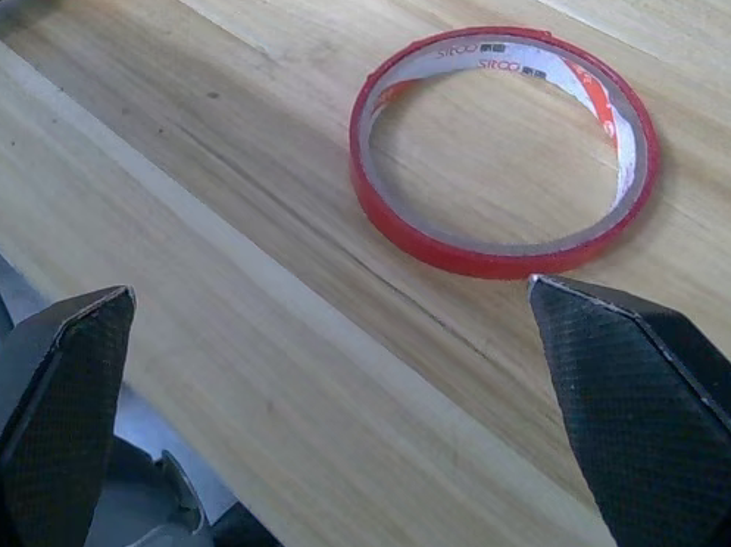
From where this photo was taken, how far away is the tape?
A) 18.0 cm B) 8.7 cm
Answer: A
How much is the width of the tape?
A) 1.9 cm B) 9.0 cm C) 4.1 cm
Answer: B
